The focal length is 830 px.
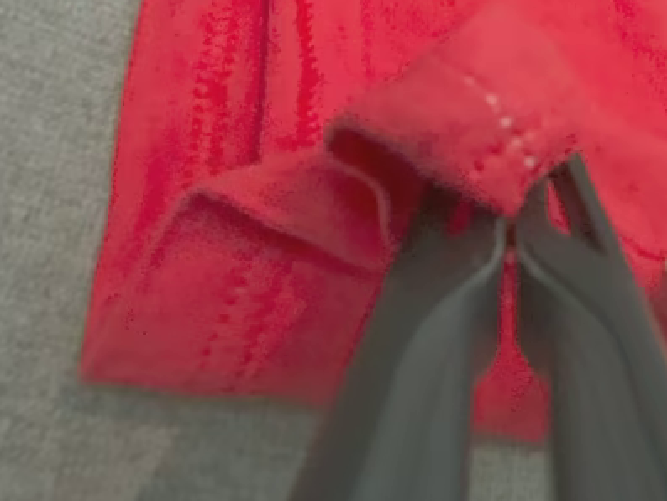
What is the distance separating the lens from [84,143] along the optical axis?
0.14m

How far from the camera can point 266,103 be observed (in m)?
0.14

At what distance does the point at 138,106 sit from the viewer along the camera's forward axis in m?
0.14

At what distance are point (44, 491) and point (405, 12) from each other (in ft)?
0.33

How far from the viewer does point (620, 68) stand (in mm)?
182

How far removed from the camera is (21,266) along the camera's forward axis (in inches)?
5.12

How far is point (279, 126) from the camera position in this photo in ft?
0.46

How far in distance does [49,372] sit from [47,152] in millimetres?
33

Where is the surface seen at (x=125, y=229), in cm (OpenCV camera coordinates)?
(-3.1, -0.4, 13.4)

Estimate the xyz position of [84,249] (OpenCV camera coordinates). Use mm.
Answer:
(-37, -1, 133)

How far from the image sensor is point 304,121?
142 millimetres

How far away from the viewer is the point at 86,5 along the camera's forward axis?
14.1cm

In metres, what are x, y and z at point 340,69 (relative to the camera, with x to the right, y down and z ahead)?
(0.001, -0.033, 0.149)

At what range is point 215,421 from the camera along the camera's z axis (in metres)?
0.14
